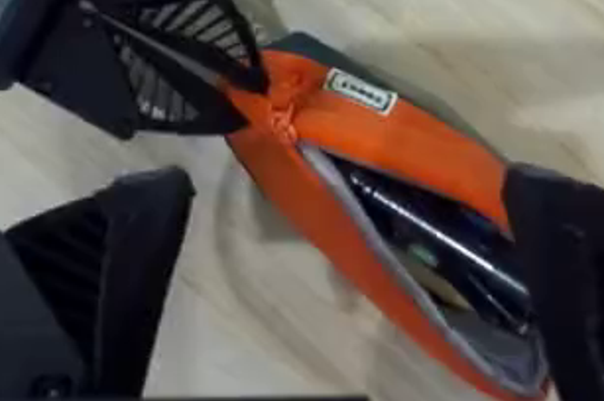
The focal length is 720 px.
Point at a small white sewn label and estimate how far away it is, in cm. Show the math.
Location: (345, 85)
Endpoints: (327, 76), (393, 105)
Span in pixels = √((393 - 327)² + (105 - 76)²) = 72 px
True span ≈ 3.7 cm
Depth = focal length · true span / span in pixels = 720 · 3.7 / 72 = 37.0 cm
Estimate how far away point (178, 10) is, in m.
0.316
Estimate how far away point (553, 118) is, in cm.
41.1
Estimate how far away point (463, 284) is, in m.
0.382
